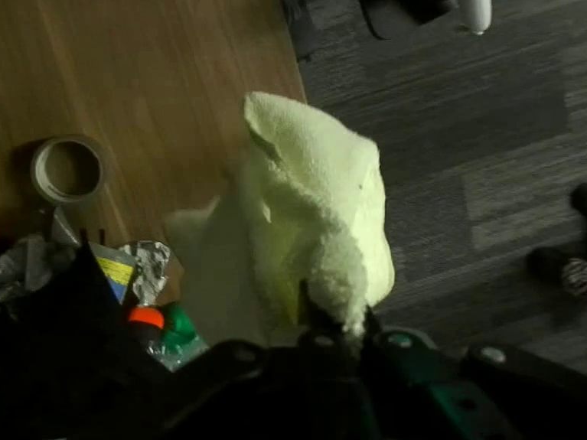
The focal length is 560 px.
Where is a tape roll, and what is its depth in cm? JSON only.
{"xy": [67, 166], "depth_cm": 72.2}
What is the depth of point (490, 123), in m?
1.55
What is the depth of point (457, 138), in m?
1.55
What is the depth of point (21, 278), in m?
0.71
